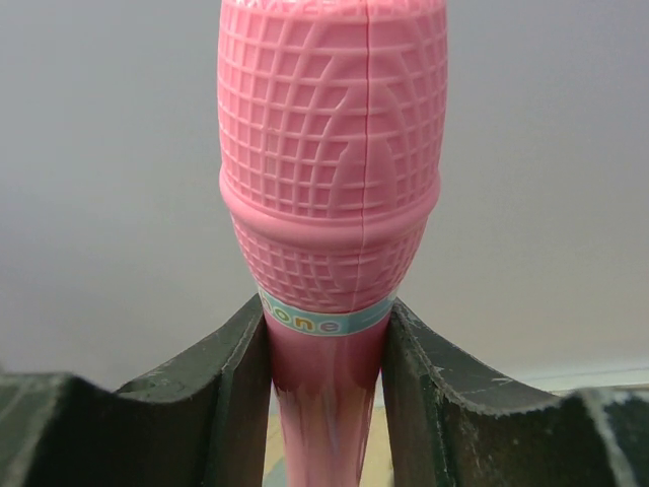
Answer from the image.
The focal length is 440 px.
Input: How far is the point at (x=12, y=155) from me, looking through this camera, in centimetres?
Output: 56.8 centimetres.
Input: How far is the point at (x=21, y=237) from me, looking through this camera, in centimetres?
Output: 66.5 centimetres.
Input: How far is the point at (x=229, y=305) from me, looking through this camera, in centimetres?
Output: 67.2 centimetres.
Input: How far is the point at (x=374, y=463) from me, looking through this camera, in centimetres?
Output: 65.2 centimetres.
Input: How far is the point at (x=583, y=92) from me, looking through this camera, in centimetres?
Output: 38.9 centimetres.
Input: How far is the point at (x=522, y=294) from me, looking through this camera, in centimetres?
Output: 54.5 centimetres.
